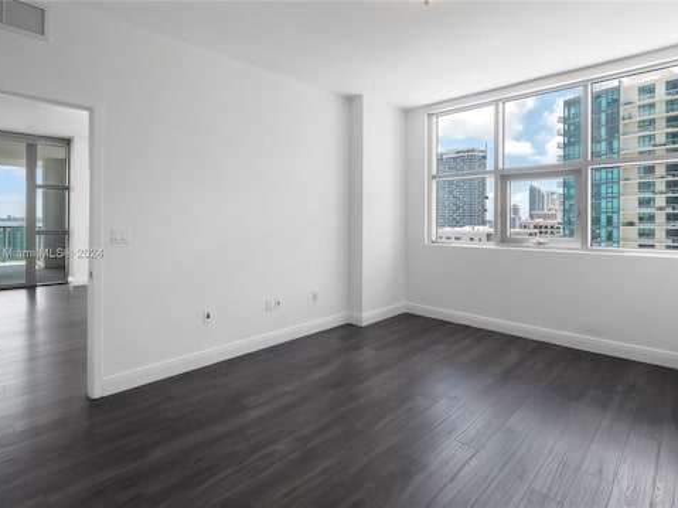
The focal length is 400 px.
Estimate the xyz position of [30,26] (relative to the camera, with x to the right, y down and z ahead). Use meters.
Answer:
(-1.99, -1.49, 2.82)

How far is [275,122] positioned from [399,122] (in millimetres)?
1940

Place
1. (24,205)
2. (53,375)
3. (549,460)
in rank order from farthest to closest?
1. (24,205)
2. (53,375)
3. (549,460)

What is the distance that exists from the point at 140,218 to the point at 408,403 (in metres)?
2.54

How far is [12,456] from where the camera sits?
7.83ft

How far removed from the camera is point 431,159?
5.40 metres

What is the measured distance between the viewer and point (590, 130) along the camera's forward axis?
3.89 metres

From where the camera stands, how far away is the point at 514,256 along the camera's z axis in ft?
14.4

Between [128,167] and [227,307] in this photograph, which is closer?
[128,167]

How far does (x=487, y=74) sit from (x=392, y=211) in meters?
2.05

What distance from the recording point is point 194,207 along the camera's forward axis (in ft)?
12.1

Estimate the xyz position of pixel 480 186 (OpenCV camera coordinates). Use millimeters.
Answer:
(1805, -862, 4943)

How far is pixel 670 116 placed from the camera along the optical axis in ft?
11.2

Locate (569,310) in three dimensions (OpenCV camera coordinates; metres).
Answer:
(2.40, 0.59, 3.96)

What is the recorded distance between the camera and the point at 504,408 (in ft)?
8.94

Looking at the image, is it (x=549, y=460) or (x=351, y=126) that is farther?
(x=351, y=126)

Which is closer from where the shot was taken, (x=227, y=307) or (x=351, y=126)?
(x=227, y=307)

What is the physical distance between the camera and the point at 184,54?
3546 mm

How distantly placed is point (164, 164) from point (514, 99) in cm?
377

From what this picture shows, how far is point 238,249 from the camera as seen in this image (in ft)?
13.3

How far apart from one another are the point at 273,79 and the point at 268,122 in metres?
0.45

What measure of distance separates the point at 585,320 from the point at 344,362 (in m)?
2.45

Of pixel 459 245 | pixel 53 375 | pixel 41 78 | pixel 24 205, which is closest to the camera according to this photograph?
pixel 41 78
